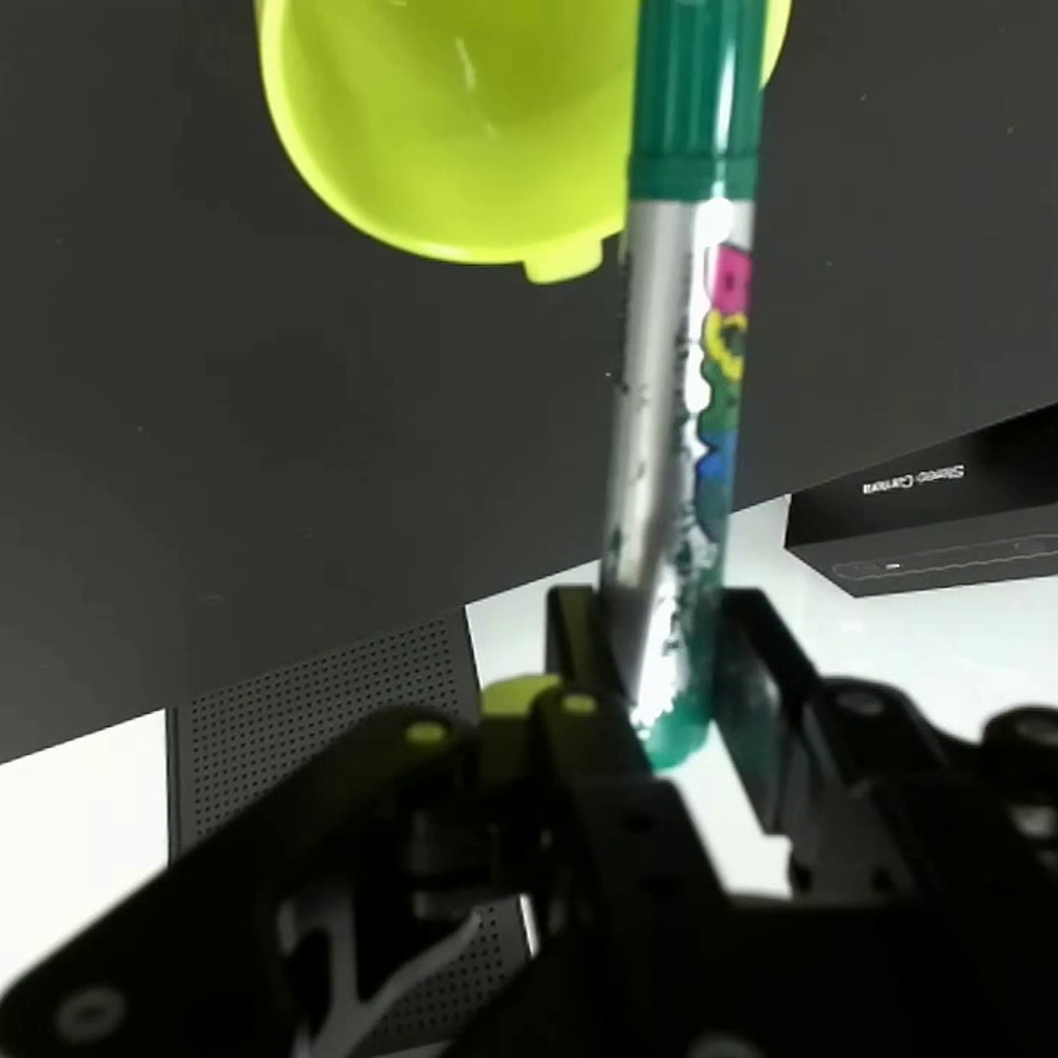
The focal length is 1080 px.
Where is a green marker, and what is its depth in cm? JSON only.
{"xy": [676, 105], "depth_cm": 14.0}
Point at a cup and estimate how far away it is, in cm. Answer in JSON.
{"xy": [447, 100], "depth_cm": 22.8}
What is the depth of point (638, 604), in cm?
15.7
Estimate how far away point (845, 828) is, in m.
0.112
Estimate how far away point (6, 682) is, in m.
0.516
